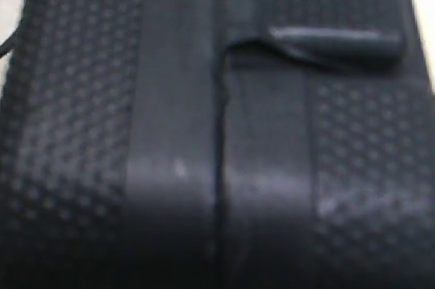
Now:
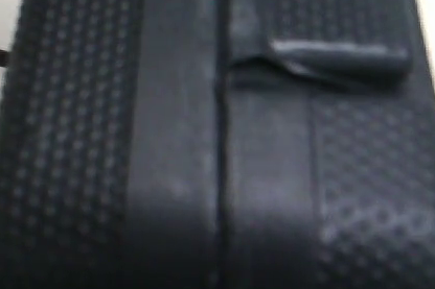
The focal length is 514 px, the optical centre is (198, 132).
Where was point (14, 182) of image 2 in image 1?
moved
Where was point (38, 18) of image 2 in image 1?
moved
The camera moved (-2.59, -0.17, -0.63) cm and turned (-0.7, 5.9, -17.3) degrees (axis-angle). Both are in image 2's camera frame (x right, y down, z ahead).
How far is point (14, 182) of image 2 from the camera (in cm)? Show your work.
In image 1: it moved, so can't triangulate
Estimated depth: about 5.6 cm
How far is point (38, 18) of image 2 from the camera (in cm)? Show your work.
In image 1: it moved, so can't triangulate
Estimated depth: about 6.4 cm
